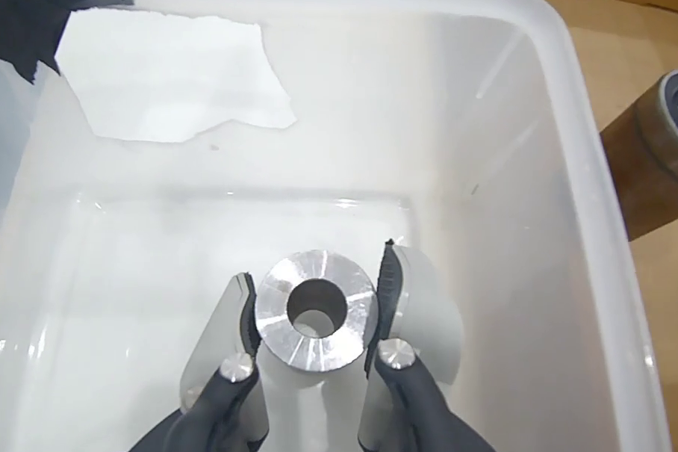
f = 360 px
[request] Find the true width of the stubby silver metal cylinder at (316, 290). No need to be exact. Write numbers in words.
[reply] Four centimetres
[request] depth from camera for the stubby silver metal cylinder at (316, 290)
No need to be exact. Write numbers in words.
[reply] Twelve centimetres
